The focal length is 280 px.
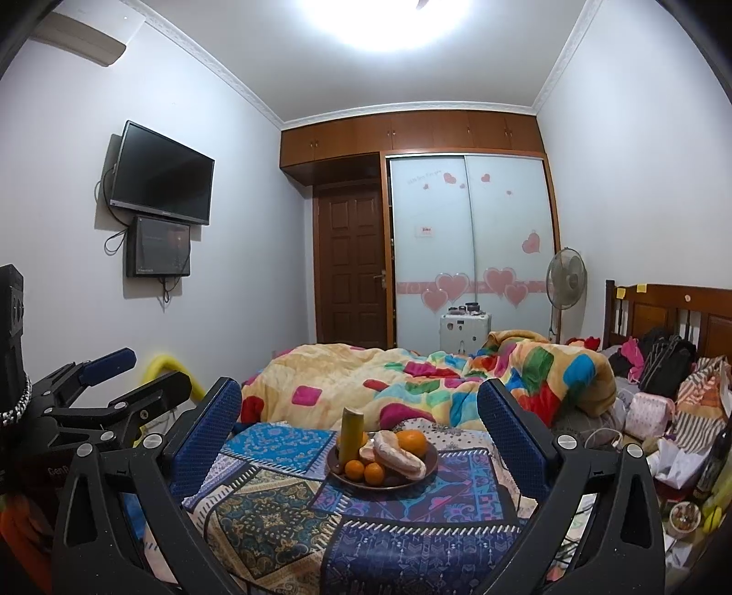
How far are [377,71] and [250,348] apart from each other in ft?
8.001

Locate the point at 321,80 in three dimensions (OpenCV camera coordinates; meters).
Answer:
(-0.296, -1.821, 1.774)

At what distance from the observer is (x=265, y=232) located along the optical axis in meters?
2.357

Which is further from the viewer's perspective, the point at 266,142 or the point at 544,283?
the point at 266,142

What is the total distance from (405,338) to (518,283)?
109.6cm

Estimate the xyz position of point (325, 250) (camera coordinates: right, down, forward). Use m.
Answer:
(-0.363, -0.599, 3.153)

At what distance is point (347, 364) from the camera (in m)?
1.160

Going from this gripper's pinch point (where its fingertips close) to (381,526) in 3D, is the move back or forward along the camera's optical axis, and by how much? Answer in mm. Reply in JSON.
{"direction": "forward", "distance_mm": 157}

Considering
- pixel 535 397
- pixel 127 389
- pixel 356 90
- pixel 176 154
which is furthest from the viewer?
pixel 356 90

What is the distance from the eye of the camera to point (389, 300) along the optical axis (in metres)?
2.370

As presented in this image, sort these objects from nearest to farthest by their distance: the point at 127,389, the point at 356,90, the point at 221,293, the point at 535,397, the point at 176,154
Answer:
the point at 535,397 < the point at 127,389 < the point at 176,154 < the point at 221,293 < the point at 356,90

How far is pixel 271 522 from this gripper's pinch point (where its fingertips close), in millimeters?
325

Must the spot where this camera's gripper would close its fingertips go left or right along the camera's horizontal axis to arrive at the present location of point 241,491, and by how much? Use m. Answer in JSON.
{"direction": "left", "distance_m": 0.186}

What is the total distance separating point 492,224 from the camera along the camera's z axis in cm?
213.7

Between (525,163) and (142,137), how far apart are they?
2.822 m

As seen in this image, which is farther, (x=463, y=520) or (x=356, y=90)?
(x=356, y=90)

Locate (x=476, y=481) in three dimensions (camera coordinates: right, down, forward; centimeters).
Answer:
(18.9, 28.5, 35.9)

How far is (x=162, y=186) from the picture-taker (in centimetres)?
110.9

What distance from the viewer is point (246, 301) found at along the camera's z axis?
6.841ft

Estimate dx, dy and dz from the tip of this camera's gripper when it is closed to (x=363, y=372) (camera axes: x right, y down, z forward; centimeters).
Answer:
(2.3, 23.2, 96.1)

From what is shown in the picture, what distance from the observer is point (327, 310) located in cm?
319.2

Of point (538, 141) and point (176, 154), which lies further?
point (538, 141)

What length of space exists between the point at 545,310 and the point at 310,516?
241.5 cm

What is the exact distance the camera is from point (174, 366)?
1275mm

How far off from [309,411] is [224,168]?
178.4 cm

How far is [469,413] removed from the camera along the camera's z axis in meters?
0.726

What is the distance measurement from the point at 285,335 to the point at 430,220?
1.724 m
